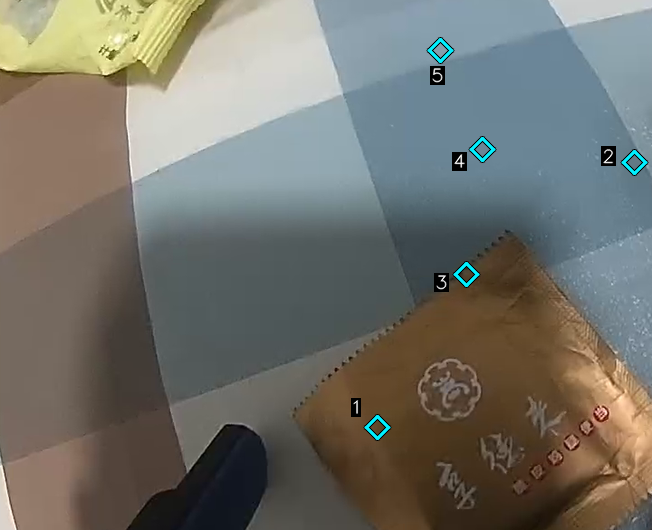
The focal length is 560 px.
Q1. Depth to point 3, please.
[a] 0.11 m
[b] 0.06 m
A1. [a] 0.11 m

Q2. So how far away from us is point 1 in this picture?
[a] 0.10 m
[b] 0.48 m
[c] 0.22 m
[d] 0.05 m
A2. [a] 0.10 m

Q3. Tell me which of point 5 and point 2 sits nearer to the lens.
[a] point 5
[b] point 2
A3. [b] point 2

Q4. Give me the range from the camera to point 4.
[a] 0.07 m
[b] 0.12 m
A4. [b] 0.12 m

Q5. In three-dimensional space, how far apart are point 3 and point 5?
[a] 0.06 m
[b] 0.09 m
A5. [a] 0.06 m

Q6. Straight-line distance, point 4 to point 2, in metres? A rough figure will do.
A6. 0.04 m.

